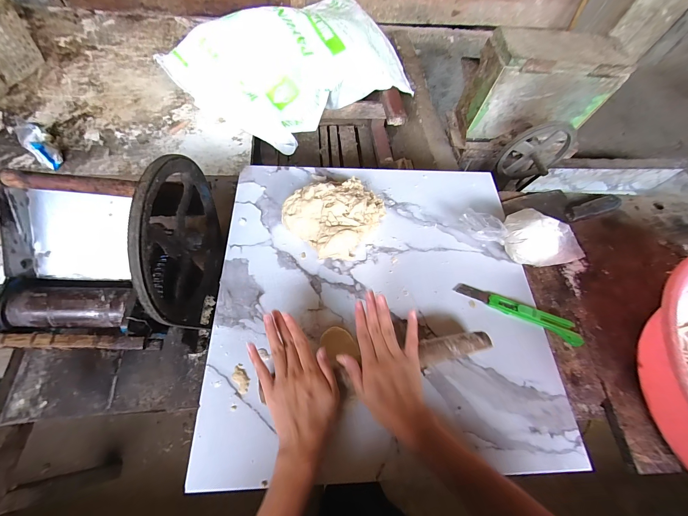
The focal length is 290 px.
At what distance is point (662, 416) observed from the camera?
36.9 centimetres

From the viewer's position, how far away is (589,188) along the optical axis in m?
1.67

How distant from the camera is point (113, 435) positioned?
1020mm

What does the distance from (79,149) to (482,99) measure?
1.10m

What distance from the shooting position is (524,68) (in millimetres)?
699

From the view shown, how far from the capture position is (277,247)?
477 millimetres

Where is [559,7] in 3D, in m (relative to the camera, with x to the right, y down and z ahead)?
(0.981, -1.139, 1.317)

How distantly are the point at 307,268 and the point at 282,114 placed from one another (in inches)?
23.02

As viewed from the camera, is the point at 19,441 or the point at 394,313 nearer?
the point at 394,313

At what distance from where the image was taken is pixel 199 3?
1.11 metres

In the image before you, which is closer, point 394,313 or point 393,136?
point 394,313

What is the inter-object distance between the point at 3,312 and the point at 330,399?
444mm

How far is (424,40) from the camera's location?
4.252 ft

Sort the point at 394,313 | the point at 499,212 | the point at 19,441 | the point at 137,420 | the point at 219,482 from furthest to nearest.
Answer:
the point at 137,420 > the point at 19,441 > the point at 499,212 > the point at 394,313 > the point at 219,482

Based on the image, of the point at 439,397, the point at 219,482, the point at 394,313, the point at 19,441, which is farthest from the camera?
the point at 19,441

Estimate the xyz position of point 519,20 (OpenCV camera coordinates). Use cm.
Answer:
(79.8, -107.7, 131.4)

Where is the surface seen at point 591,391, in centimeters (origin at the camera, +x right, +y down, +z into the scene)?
(35.8, 19.4, 42.0)

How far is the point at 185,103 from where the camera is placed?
0.91m

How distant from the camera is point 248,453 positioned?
1.147 feet

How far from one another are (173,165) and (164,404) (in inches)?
18.01

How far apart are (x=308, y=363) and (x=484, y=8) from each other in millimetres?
1676

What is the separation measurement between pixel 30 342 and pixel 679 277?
33.98 inches

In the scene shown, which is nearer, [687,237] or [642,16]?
[687,237]
